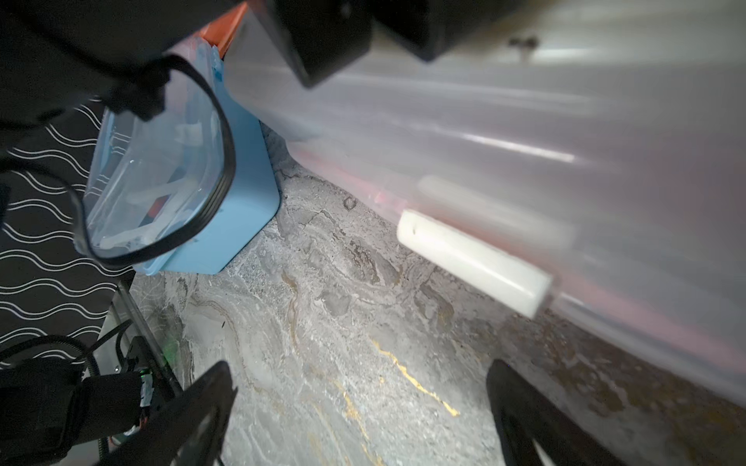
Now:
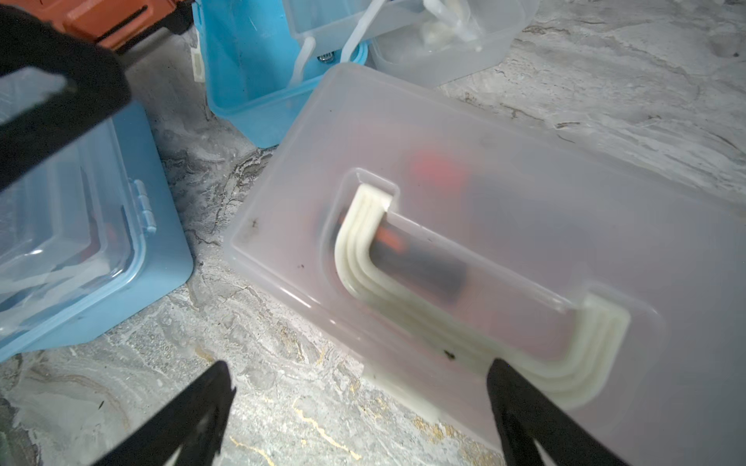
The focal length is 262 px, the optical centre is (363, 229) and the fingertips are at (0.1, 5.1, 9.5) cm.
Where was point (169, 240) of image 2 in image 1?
[255, 171]
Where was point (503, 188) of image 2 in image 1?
out of view
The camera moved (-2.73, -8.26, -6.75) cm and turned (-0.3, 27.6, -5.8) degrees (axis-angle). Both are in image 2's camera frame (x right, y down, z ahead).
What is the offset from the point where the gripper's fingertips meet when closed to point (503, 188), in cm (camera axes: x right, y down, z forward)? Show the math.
Match in image 1: out of view, so can't triangulate
Estimated depth ≈ 13.3 cm
Right of the camera = (x − centre x) × depth / focal length = (503 − 363) × 13.3 / 262 = 7.1 cm
Down from the camera = (y − centre y) × depth / focal length = (188 − 229) × 13.3 / 262 = -2.1 cm
From the fingertips = (right, down, depth) − fingertips = (7.1, -2.1, 13.3) − (0.1, 5.1, 9.5) = (7.0, -7.2, 3.8) cm
Between the fingers? no
